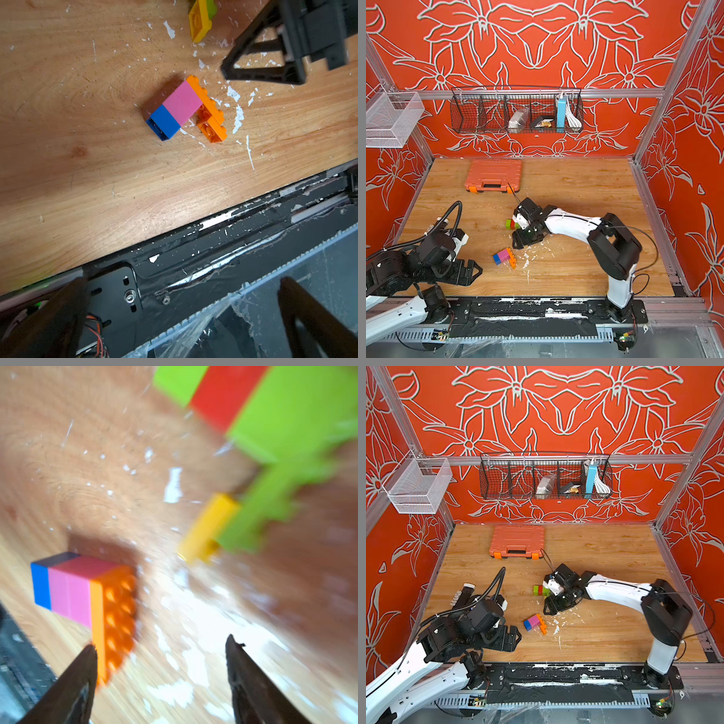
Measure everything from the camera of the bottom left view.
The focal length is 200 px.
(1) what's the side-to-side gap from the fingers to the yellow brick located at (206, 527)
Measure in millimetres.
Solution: 19 mm right
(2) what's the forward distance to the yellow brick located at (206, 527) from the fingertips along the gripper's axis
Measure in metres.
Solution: 0.017 m
